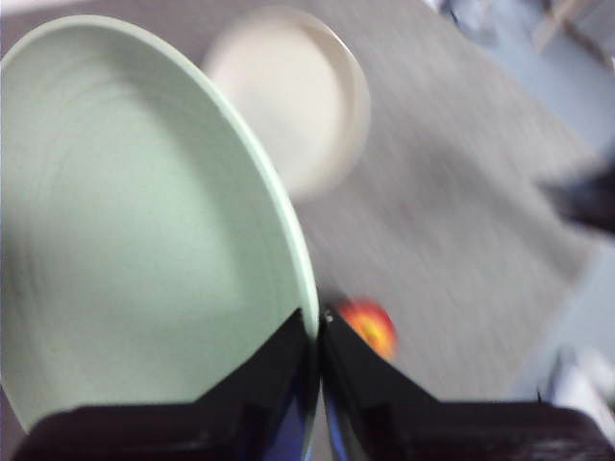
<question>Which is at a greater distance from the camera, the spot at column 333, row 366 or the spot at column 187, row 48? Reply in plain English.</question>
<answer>The more distant is the spot at column 187, row 48.</answer>
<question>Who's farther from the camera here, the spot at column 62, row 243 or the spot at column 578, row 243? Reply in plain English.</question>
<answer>That would be the spot at column 578, row 243.</answer>
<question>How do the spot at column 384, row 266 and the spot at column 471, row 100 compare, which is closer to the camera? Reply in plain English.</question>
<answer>Pretty sure it's the spot at column 384, row 266.</answer>
